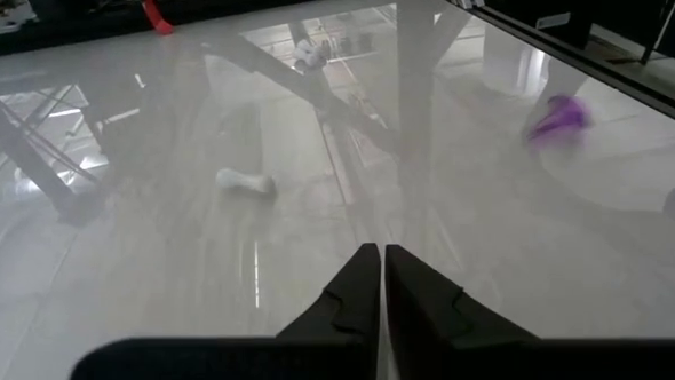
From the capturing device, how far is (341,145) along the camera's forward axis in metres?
0.205

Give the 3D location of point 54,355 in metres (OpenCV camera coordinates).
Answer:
(-0.101, 0.059, 0.133)

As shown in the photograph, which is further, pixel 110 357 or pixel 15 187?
pixel 15 187

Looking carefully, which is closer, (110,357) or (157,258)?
(110,357)

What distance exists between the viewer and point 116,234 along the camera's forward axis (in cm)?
17.5

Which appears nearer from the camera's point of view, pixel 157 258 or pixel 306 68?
pixel 157 258

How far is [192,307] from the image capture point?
141 millimetres

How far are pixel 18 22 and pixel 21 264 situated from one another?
0.338 metres

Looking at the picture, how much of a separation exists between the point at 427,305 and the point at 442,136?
14.8cm

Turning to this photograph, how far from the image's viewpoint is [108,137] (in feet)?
0.791

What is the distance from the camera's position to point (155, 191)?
0.642ft

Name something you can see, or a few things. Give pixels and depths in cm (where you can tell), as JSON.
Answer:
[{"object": "white bone trinket", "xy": [245, 183], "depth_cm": 19.0}, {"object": "small purple trinket", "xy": [557, 117]}]

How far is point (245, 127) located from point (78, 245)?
107 millimetres

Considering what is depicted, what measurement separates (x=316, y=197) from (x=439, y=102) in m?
0.106

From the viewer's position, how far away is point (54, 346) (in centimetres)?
13.5

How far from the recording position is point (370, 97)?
0.241 meters

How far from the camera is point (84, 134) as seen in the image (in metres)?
0.248

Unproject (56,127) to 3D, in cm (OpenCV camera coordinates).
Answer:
(-19.3, -4.3, 25.9)
